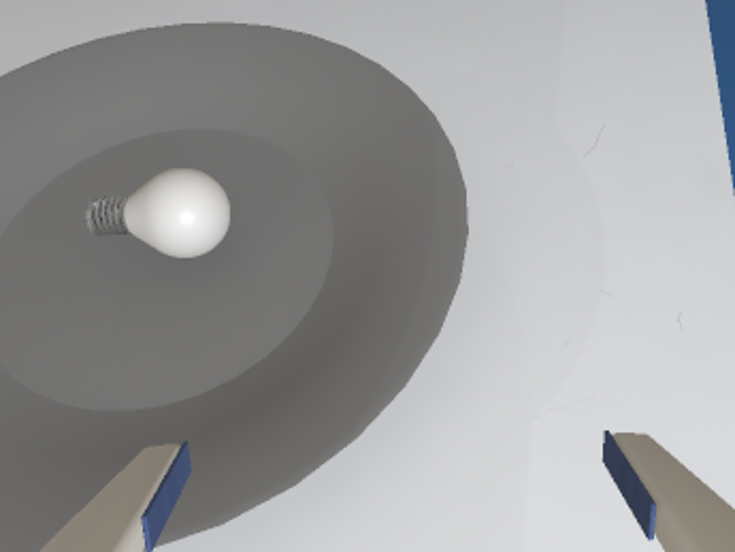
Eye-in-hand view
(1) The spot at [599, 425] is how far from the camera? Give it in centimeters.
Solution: Depth: 19.3 centimeters.
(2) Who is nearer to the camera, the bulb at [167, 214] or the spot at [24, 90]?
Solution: The bulb at [167, 214] is closer.
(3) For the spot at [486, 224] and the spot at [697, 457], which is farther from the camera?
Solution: The spot at [486, 224] is the farther one.
